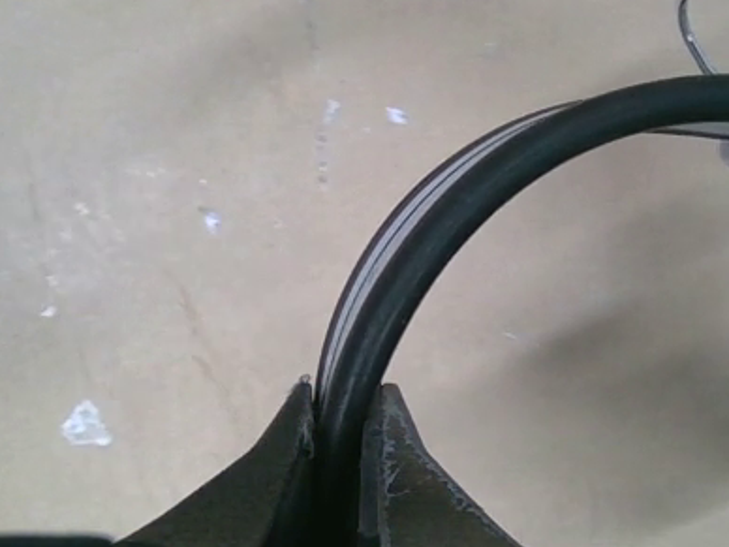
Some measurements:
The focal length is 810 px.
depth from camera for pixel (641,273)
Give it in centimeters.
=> 27.7 cm
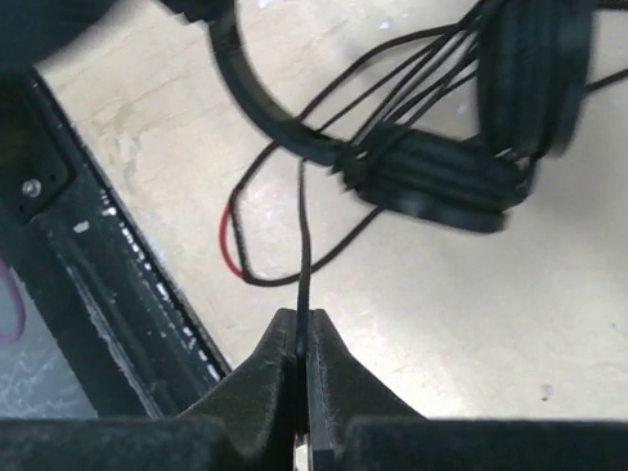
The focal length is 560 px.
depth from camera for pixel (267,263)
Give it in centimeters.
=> 38.8 cm
